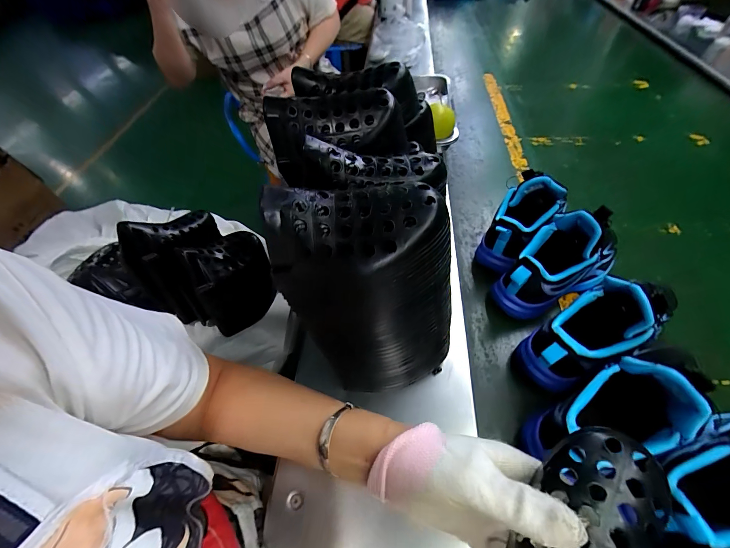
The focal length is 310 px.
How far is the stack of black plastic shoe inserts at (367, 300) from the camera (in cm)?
30.5
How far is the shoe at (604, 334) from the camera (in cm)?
37.1
